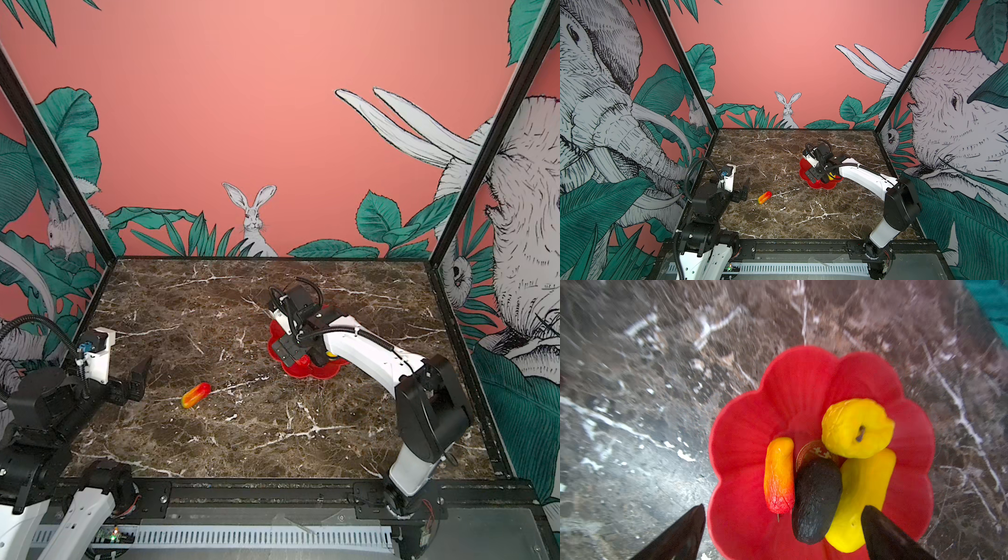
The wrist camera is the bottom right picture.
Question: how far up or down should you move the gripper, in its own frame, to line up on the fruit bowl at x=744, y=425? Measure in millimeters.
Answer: 13 millimetres up

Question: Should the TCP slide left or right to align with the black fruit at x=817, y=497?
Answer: right

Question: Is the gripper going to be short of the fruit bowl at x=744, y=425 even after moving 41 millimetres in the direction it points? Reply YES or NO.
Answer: YES

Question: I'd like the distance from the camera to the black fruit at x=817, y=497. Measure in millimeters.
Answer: 164 millimetres

